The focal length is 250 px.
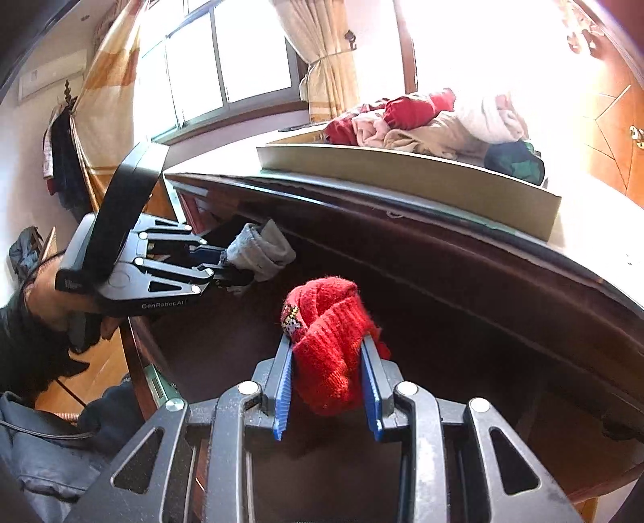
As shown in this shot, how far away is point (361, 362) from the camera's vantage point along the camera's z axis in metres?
0.097

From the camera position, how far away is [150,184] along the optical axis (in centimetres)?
13.7

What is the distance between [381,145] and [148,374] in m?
0.344

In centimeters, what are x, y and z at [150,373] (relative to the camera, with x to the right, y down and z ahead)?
(-13.6, 7.4, 15.2)

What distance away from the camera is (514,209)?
110 mm

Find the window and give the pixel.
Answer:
(226, 52)

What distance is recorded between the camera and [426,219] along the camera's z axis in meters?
0.134

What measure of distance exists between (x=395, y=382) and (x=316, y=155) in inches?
7.78

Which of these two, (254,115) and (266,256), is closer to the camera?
(266,256)

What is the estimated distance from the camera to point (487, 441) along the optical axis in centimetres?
4.6

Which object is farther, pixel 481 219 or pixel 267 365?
pixel 481 219

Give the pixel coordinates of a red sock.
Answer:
(330, 342)

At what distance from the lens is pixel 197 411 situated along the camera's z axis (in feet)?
0.219

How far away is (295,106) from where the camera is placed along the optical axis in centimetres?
112.0

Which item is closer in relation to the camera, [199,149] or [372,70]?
[372,70]

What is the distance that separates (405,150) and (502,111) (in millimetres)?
134

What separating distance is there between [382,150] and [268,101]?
1.486 m

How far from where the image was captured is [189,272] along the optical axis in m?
0.241

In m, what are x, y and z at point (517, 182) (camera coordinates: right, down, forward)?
(0.111, -0.055, 0.100)
